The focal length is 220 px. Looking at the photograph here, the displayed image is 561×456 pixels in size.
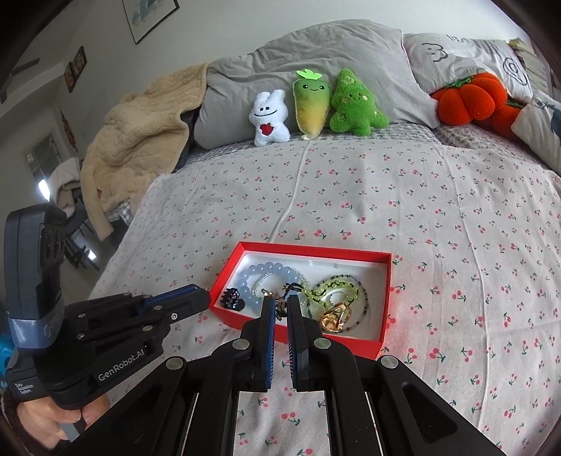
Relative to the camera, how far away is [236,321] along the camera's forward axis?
0.21 m

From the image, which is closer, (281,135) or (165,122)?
(281,135)

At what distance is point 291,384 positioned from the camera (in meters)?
0.18

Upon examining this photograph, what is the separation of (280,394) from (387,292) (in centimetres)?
13.9

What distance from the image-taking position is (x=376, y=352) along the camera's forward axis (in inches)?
6.09

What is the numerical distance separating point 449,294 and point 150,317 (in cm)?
27.9

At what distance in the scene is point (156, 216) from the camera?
1.847ft

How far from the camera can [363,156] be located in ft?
1.17

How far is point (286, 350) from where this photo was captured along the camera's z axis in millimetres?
206

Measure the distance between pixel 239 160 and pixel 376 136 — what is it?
1.171ft

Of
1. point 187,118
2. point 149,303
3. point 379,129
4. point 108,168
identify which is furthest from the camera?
point 108,168

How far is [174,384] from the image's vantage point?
0.180ft

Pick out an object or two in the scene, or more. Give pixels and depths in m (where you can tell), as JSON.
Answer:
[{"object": "green beaded bracelet", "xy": [336, 286]}, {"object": "red box", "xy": [384, 301], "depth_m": 0.173}, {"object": "pale blue bead bracelet", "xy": [254, 272]}, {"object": "beige blanket", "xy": [140, 140], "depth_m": 0.698}, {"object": "orange pumpkin cushion", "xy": [470, 98]}]

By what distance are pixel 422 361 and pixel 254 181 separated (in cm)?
41.9

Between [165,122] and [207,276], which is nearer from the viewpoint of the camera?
[207,276]

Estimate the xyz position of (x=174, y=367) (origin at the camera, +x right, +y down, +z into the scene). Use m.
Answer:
(-0.039, 0.044, 0.063)

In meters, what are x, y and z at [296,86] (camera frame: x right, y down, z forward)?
(0.042, -0.443, 0.479)

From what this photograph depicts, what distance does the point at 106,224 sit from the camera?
0.92 m
